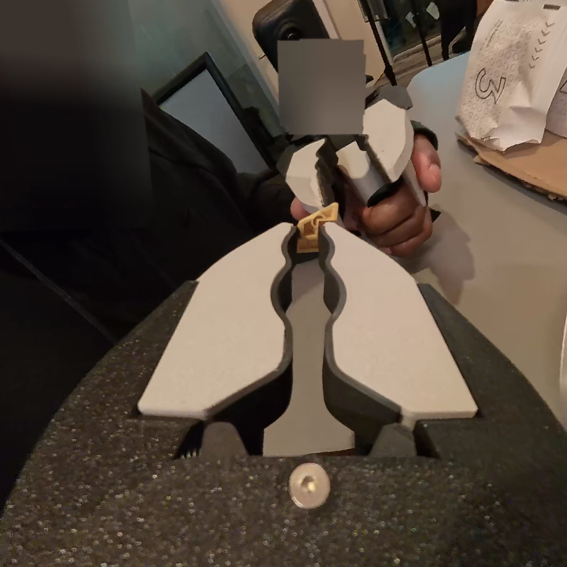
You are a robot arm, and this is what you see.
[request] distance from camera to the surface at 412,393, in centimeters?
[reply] 6.7 cm
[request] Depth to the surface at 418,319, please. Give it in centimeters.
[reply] 8.3 cm
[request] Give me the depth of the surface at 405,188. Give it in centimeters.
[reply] 22.8 cm
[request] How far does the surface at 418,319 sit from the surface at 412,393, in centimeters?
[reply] 2.2 cm
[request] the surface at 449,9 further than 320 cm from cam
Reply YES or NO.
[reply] NO
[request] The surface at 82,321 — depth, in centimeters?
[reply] 26.7 cm
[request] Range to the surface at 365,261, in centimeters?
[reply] 10.3 cm
